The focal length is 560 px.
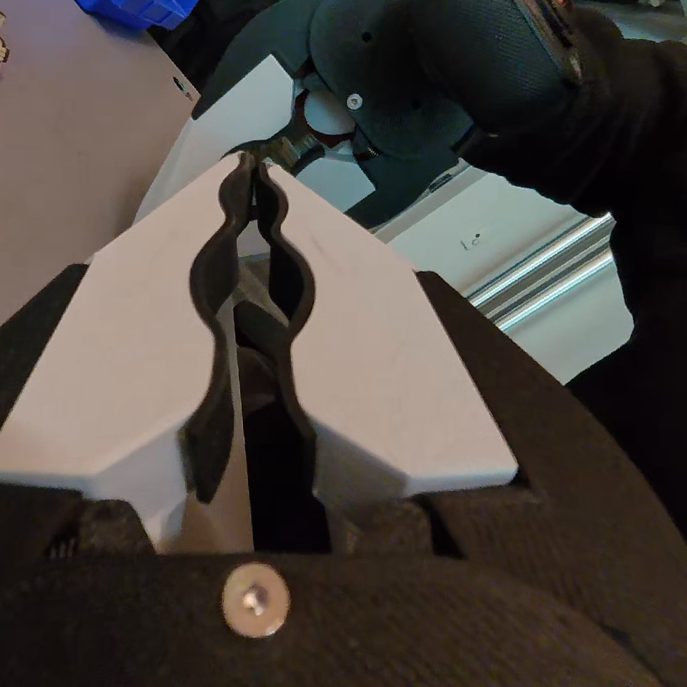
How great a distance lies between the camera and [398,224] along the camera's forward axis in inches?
132.80

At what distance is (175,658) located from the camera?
0.05m

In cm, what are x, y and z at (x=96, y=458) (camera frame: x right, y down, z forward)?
(-2.9, 1.3, 6.7)

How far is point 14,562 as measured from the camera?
5.8 cm

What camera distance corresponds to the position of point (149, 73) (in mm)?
480

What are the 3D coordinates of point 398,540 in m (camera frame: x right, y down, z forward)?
(0.005, 0.019, 0.065)

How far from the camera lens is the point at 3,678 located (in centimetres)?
4.9

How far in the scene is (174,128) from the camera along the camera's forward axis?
0.46 m

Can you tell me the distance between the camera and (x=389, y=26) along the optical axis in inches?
7.27

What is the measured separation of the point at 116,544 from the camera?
6.1 centimetres

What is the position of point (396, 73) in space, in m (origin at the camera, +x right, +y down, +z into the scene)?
(0.019, -0.100, 0.193)

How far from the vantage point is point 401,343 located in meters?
0.09
